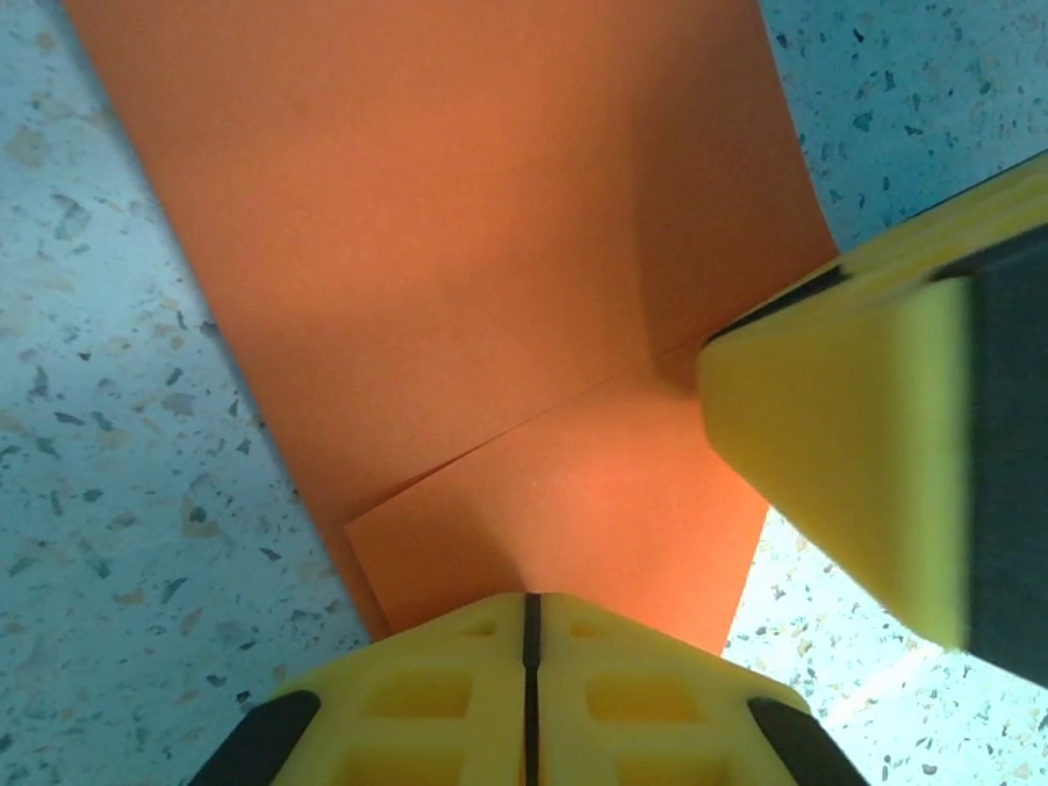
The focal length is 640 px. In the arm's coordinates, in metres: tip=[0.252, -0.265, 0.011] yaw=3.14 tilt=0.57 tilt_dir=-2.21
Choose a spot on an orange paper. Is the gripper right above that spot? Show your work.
Orange paper: pixel (449, 213)
Spot straight below the gripper: (527, 620)
Gap right in the image: about -0.012 m
Gap up in the image: about 0.059 m
Image right, in the arm's axes = (cos(yaw), sin(yaw)) = (cos(3.14), sin(3.14)) = (-1.000, 0.002)
Image up, in the arm's axes = (-sin(yaw), cos(yaw)) = (-0.002, -1.000)
Move = gap right * image right + gap up * image up = -0.012 * (-1.000, 0.002) + 0.059 * (-0.002, -1.000) = (0.012, -0.059) m
Goal = tip + move = (0.252, -0.265) + (0.012, -0.059) = (0.264, -0.324) m
Length of the move = sqrt(0.012^2 + (-0.059)^2) = 0.060 m
Lined up (within 0.02 m)? 0.060 >= 0.02, so no
